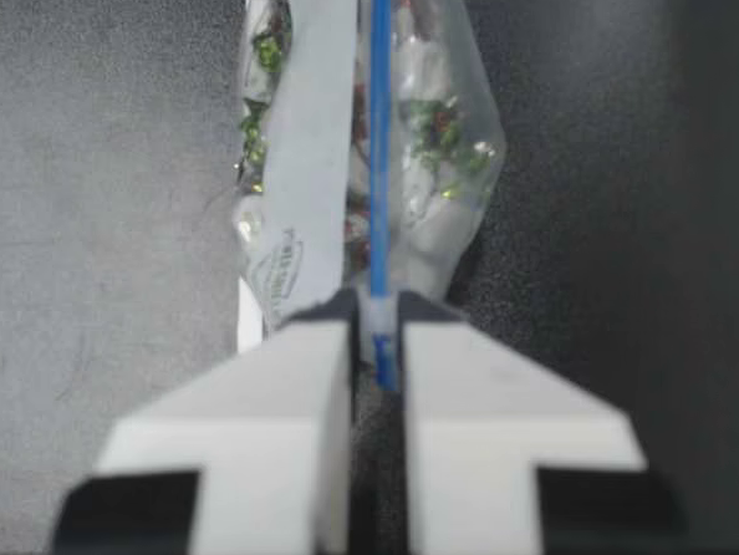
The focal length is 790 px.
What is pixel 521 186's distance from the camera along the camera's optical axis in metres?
0.301

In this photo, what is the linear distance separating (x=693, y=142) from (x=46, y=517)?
0.275 meters

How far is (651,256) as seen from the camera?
0.302 metres

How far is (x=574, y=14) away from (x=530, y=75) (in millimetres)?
32

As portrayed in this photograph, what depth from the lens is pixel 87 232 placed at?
0.282 meters

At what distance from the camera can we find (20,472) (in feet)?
0.876

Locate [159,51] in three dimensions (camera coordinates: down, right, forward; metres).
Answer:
(-0.084, -0.078, 0.296)

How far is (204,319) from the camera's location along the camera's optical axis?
28.0cm

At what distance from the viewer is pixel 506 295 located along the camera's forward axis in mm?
294

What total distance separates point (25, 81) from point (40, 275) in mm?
73

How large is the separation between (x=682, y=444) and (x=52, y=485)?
22.4cm

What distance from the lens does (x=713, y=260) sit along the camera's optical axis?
0.304 metres

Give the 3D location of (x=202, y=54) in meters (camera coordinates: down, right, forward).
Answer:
(-0.084, -0.063, 0.297)

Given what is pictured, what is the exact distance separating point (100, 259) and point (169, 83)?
70mm

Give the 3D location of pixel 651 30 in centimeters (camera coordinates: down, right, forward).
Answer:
(-9.9, 11.3, 31.7)

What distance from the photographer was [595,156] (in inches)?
12.06

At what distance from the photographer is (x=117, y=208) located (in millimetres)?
285

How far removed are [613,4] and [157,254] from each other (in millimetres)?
203
